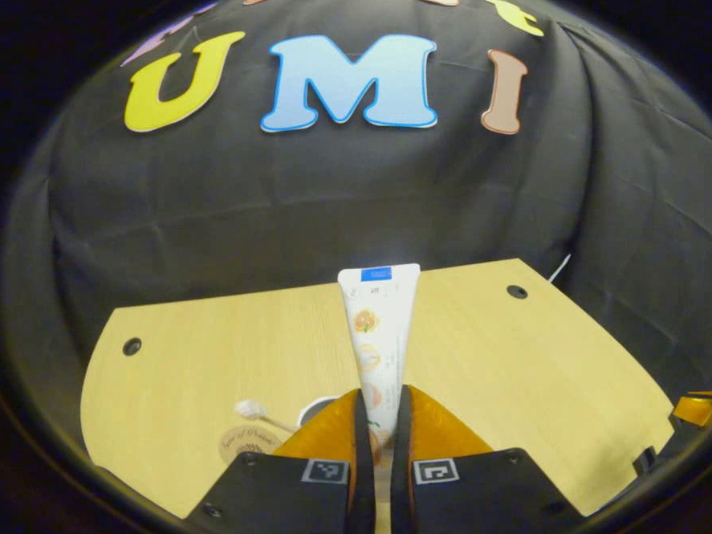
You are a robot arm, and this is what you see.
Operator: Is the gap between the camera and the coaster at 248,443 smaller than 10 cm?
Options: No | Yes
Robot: No
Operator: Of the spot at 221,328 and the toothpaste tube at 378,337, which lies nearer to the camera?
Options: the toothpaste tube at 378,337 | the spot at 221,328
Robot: the toothpaste tube at 378,337
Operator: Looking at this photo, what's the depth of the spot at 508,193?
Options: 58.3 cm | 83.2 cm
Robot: 58.3 cm
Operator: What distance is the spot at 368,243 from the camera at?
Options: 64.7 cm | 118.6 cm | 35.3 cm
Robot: 64.7 cm
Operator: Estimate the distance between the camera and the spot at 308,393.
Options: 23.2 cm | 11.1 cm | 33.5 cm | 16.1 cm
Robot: 33.5 cm
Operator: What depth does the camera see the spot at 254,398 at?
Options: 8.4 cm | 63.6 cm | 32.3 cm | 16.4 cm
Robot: 32.3 cm
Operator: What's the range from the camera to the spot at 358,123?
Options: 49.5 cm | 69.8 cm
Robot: 49.5 cm
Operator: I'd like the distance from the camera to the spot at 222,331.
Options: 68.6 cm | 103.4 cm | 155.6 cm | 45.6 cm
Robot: 45.6 cm
